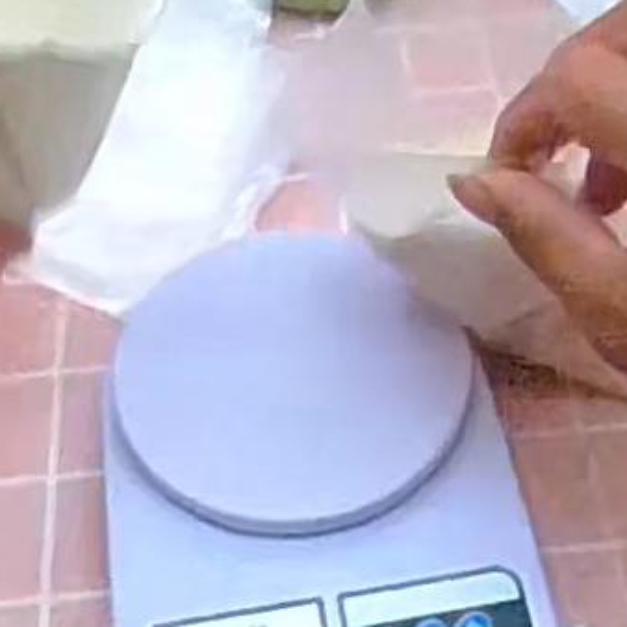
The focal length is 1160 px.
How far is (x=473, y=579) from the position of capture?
0.370 metres

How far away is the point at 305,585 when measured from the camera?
372 millimetres

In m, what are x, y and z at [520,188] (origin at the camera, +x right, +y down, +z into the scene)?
(0.054, -0.032, 0.301)

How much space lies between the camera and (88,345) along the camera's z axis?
0.458 metres

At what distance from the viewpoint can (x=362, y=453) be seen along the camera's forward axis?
0.397 metres

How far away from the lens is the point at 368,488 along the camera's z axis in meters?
0.390

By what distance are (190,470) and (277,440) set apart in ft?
0.104

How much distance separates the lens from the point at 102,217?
1.547 ft

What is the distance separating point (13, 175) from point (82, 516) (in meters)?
0.143

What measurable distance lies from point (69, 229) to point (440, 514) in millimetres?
193

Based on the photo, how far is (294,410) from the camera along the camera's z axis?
407 mm

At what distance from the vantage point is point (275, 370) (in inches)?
16.33

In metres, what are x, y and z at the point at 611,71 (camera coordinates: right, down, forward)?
(0.070, -0.057, 0.271)

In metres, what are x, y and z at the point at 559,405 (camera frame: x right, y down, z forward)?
(0.092, 0.035, 0.433)

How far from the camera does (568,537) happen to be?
40.3 cm

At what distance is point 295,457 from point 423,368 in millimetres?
55
